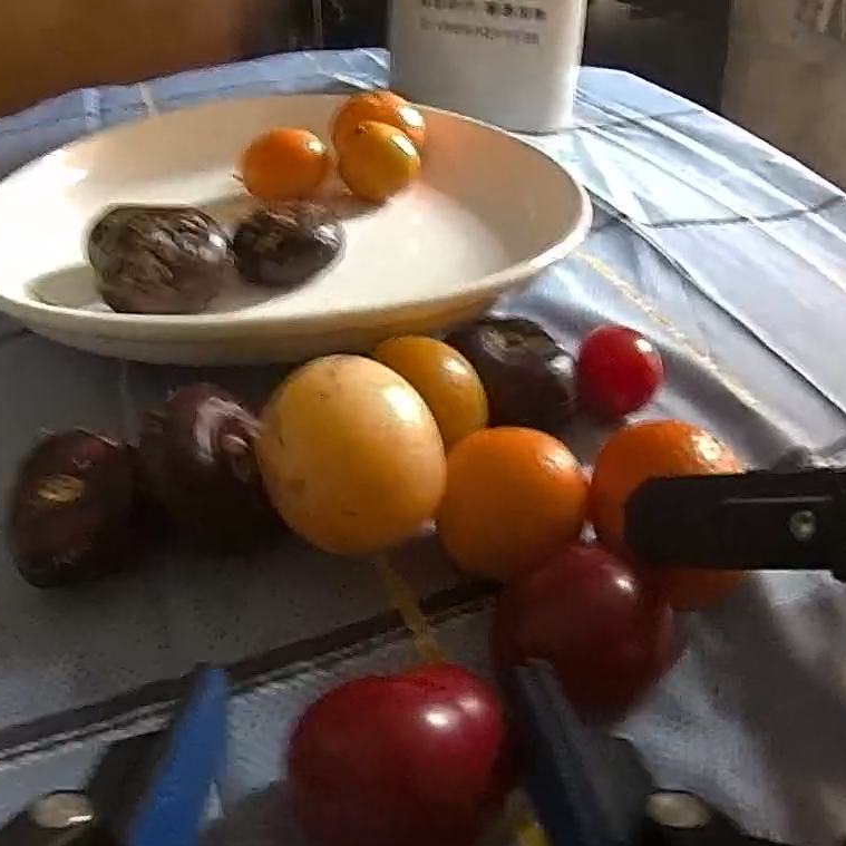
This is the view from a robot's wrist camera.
Question: depth from camera for the pale yellow round fruit @ [352, 453]
[cm] A rough figure will do. Return JSON.
Answer: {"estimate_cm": 14}

Question: Could you tell me whether the pale yellow round fruit @ [352, 453] would fit into a gap 2.1 centimetres wide? Return JSON.
Answer: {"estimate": false}

Question: What's the range from the camera to the glossy red round fruit @ [397, 765] (cm)? A rough figure will do. Return JSON.
Answer: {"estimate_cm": 10}

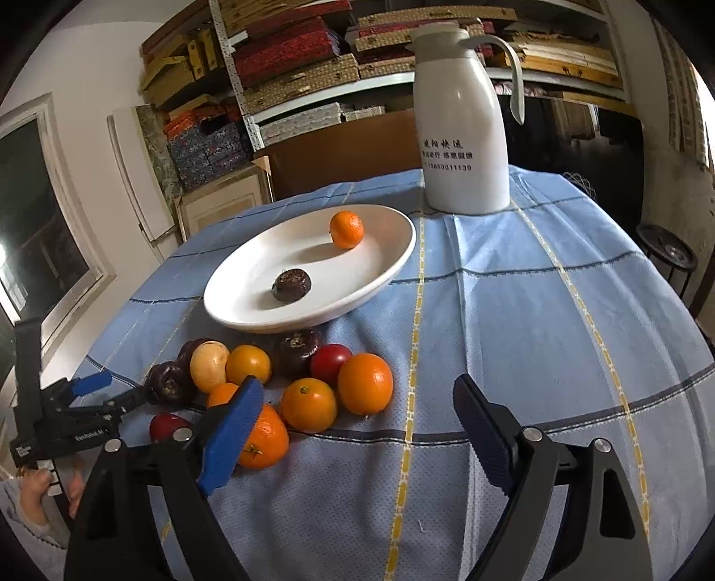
Question: depth from camera for the blue checked cloth @ [513, 313]
[cm] A rough figure will do. Return JSON.
Answer: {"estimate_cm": 21}

Question: What's the range from the camera to the dark purple fruit @ [291, 284] (cm)? A rough figure will do. Return JSON.
Answer: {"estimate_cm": 27}

